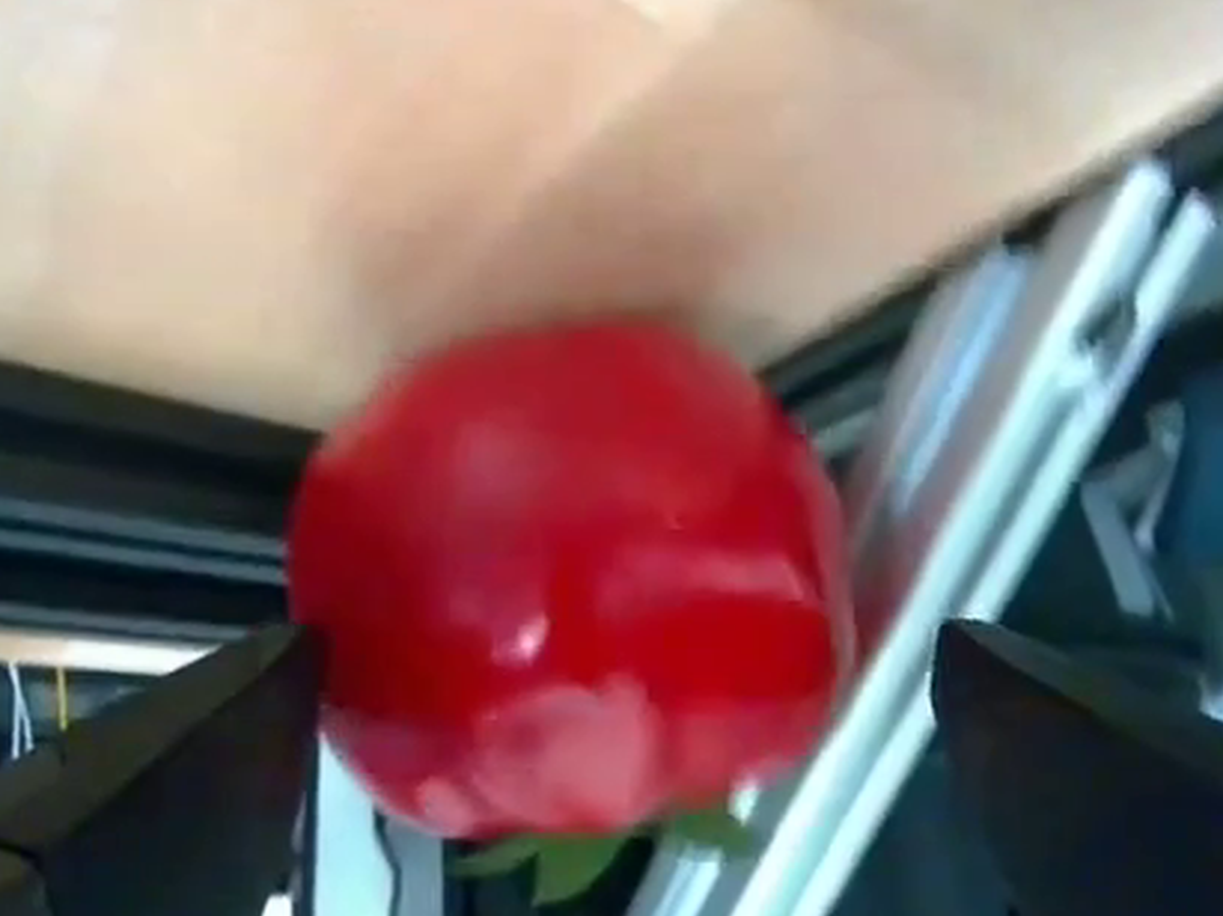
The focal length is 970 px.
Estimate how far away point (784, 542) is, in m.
0.107
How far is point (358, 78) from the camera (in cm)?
9.3
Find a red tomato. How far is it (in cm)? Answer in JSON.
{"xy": [566, 569], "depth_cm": 10.0}
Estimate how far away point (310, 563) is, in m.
0.117
